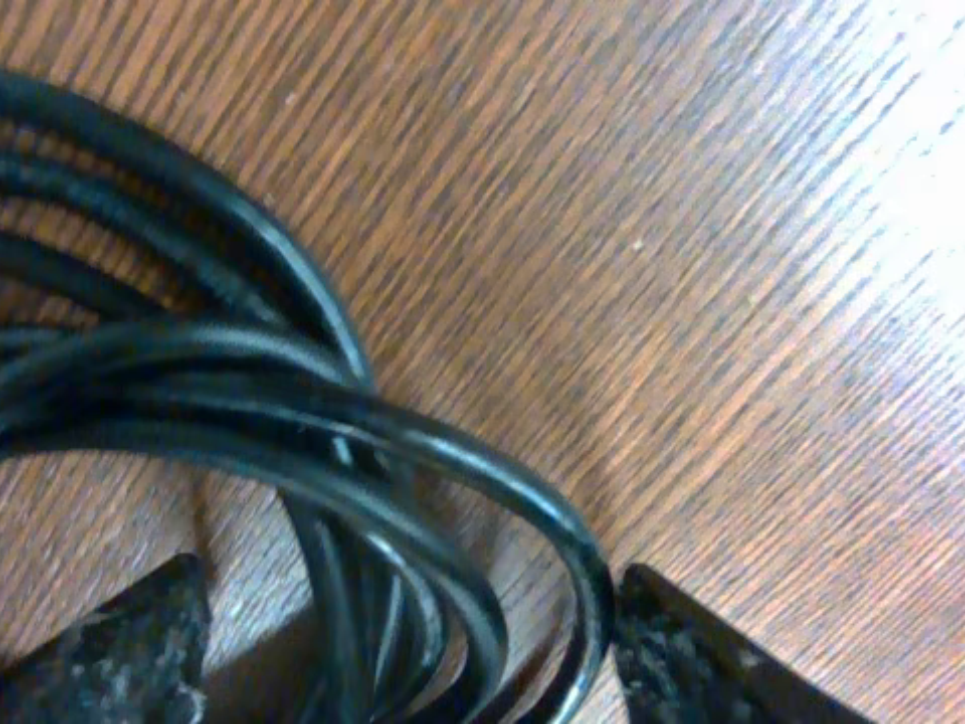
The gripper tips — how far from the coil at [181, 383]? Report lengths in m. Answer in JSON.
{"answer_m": 0.045}

